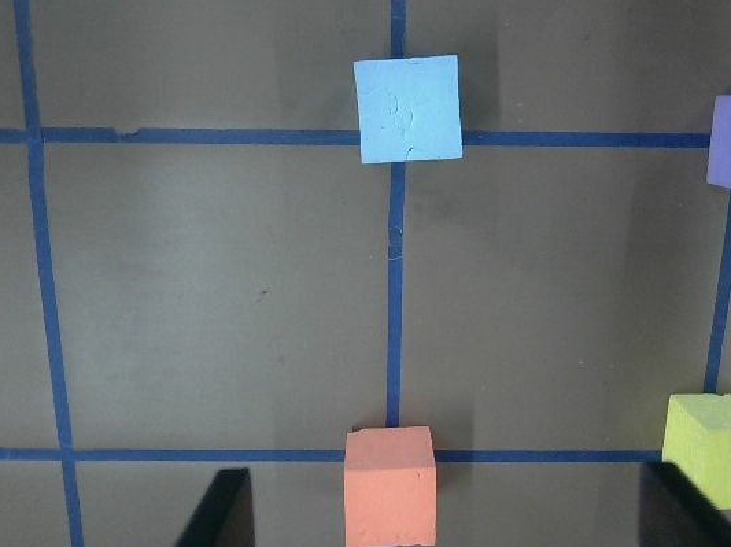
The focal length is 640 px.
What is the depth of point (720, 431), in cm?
42.2
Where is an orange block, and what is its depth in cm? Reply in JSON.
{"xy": [390, 488], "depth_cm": 42.5}
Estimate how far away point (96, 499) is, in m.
0.49
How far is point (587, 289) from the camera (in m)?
0.46
